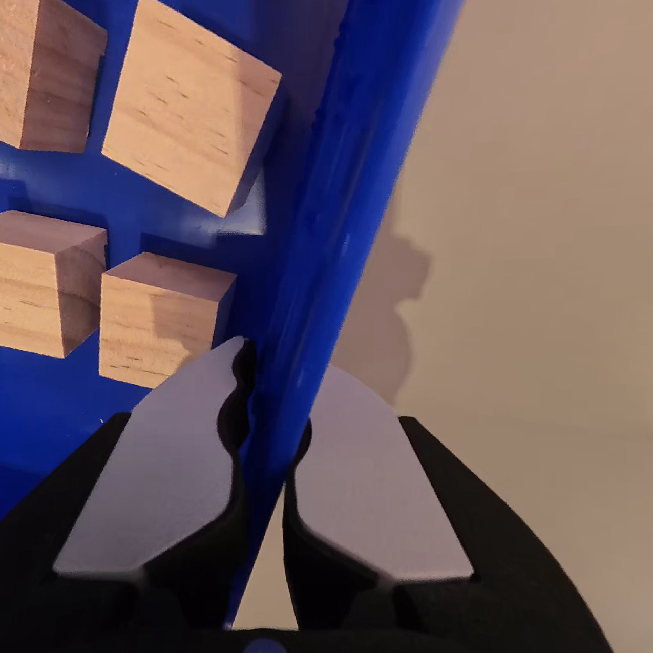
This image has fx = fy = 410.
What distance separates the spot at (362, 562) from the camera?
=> 0.061 m, roughly.
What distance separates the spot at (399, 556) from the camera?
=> 0.063 m, roughly.
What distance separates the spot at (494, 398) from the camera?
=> 0.195 m, roughly.
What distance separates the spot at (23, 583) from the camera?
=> 0.049 m, roughly.
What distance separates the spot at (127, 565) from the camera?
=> 0.054 m, roughly.
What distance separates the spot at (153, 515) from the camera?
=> 0.063 m, roughly.
